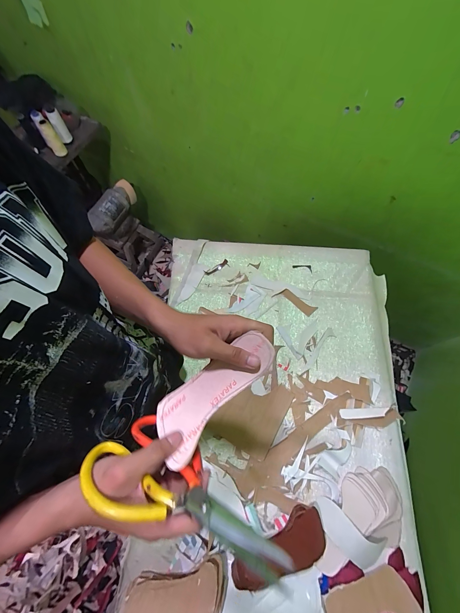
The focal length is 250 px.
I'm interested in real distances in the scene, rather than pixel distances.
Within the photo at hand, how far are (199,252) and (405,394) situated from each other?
1.329 metres

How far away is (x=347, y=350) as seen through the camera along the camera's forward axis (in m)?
0.684

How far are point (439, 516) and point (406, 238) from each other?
104.9cm

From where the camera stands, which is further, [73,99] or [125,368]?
[73,99]

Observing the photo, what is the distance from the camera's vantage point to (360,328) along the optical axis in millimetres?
703

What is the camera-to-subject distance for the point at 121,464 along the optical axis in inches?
9.45

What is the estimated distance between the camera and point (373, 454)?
58.7 cm

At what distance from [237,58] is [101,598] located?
1.945 metres

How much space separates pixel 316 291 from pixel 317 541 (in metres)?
0.578

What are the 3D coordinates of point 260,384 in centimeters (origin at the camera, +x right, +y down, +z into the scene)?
(7.8, 19.9, 64.3)

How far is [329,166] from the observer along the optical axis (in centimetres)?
81.8

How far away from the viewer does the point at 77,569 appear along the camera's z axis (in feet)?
3.513

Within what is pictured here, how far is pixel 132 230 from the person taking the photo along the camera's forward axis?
1.340m

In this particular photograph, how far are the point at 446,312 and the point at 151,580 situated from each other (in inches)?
52.52

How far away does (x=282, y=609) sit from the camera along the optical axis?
1.534 ft

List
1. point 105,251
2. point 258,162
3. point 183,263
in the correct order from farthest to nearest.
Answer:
point 258,162
point 183,263
point 105,251

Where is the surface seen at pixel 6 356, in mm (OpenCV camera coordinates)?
(-176, 40, 200)

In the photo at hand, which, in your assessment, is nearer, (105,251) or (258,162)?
(105,251)

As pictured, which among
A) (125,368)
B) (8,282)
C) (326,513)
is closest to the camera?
(8,282)

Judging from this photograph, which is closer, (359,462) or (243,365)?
(243,365)

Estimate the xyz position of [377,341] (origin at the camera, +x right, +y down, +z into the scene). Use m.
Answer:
(0.405, 0.097, 0.697)

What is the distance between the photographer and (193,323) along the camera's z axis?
29.6 centimetres

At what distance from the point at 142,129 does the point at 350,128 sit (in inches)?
30.55
